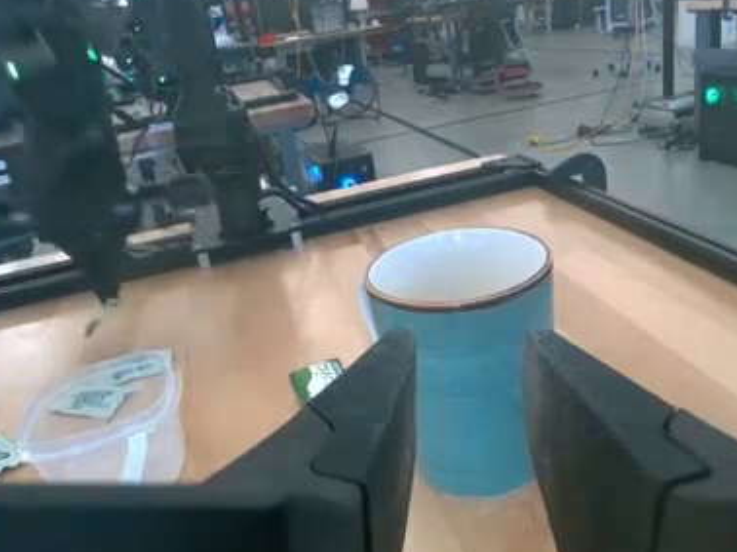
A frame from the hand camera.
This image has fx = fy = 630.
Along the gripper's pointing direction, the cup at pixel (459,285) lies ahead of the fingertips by 6.9 inches.
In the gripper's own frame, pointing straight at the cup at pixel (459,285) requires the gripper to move down.
